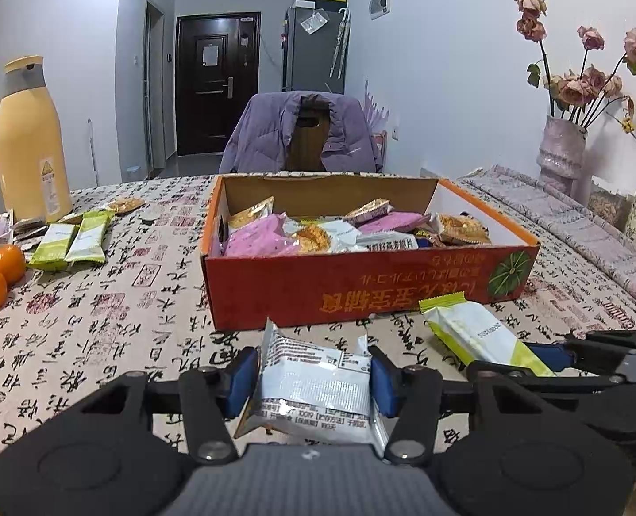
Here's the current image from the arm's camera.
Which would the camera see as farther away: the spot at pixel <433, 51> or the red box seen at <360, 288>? Between the spot at pixel <433, 51> and the red box seen at <360, 288>, the one lying at greater depth is the spot at pixel <433, 51>.
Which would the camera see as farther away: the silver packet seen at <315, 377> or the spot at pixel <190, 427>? Between the silver packet seen at <315, 377> and the spot at pixel <190, 427>, the one lying at greater depth is the silver packet seen at <315, 377>.
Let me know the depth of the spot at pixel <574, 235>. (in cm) Looking through the camera, the spot at pixel <574, 235> is about 51.5cm away.
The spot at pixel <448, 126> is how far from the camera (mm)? In this image, the depth of the spot at pixel <448, 126> is roughly 1395mm.
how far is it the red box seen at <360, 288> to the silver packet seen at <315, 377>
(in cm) The real-world distance between the red box seen at <360, 288> and the silver packet seen at <315, 377> is approximately 14.4cm.
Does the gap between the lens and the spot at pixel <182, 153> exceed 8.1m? No.
